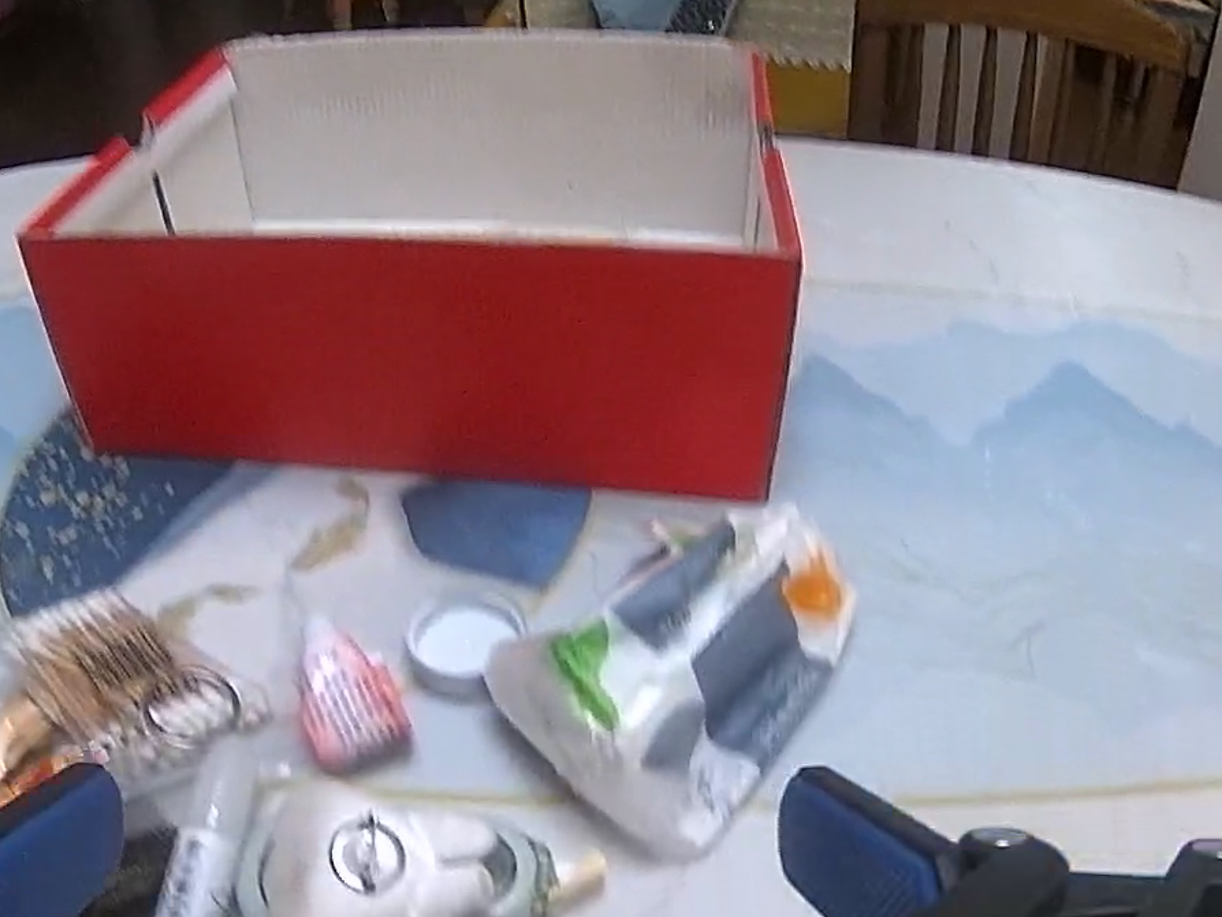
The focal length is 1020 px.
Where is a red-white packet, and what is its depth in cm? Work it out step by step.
Position in the image: (349, 699)
Edge pixels: (322, 618), (368, 768)
Size in the image = sqrt((368 - 322)^2 + (768 - 618)^2) = 157 px
Real size: about 4.8 cm
Depth = focal length * real size / size in the image = 1020 * 4.8 / 157 = 31.2 cm
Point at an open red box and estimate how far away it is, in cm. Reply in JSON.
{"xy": [424, 371], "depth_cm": 35.4}
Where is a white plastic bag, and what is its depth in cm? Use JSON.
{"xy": [670, 685], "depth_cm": 26.5}
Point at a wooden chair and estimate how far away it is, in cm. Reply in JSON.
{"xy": [1012, 56], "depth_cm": 102.0}
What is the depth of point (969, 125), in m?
1.111
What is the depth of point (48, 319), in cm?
36.9
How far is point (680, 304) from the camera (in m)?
0.313
